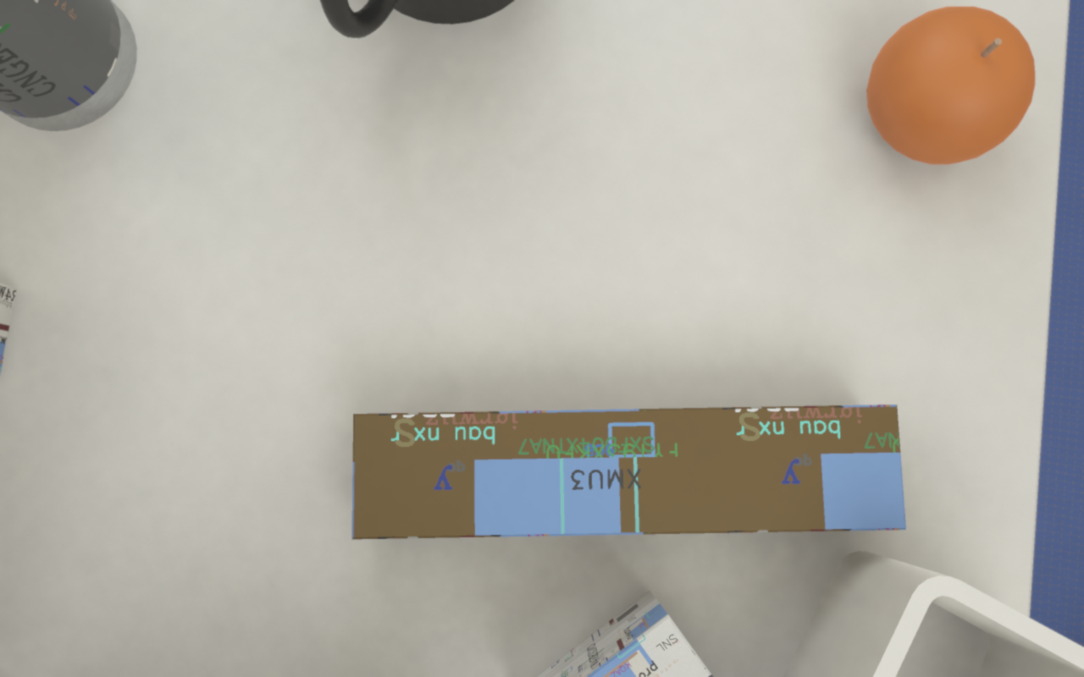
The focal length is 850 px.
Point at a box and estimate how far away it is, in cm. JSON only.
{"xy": [627, 471], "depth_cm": 31.6}
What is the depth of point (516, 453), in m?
0.317
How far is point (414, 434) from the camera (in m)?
0.318
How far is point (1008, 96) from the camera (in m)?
0.319
